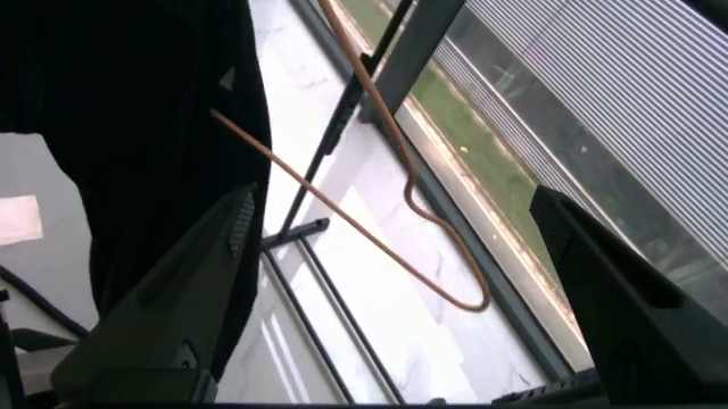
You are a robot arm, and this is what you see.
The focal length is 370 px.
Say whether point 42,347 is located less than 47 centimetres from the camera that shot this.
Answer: no
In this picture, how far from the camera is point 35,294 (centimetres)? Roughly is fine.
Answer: roughly 78 centimetres
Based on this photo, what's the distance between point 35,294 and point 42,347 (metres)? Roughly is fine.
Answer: roughly 0.24 metres
